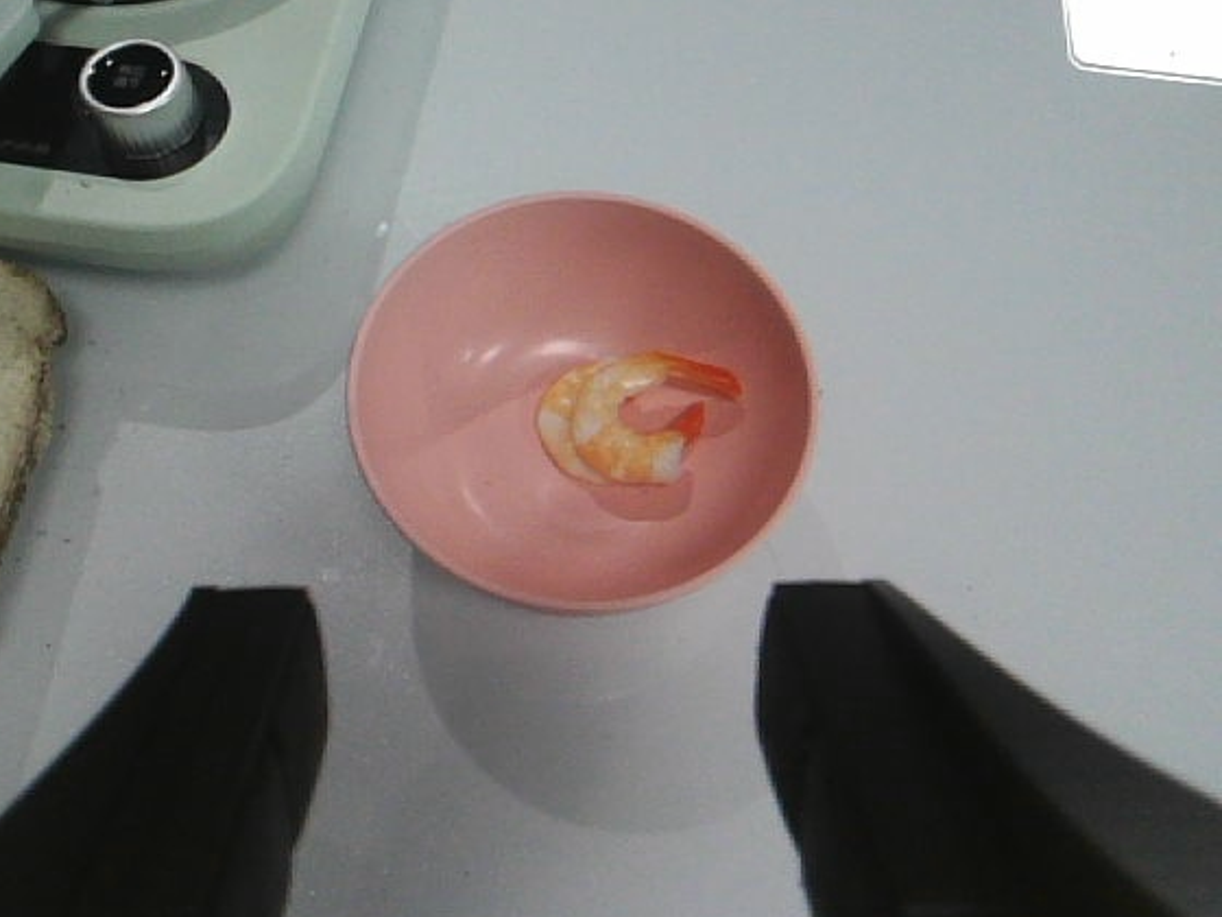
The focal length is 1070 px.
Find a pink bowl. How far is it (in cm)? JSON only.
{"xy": [546, 284], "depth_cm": 35.3}
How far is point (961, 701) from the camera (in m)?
0.086
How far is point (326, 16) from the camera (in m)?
0.375
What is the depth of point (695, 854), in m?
0.305
